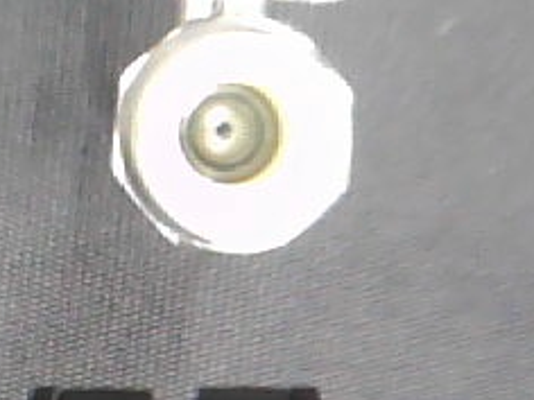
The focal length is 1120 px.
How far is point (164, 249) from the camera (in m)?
0.271
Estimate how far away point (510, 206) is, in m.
0.273
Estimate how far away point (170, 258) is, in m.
0.271
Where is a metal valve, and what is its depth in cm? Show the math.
Location: (234, 114)
Endpoints: (120, 84), (341, 81)
Apparent span = √((341 - 120)² + (84 - 81)²) = 221 px
Physical span ≈ 3.9 cm
Depth = focal length × physical span / apparent span = 1120 × 3.9 / 221 = 19.8 cm
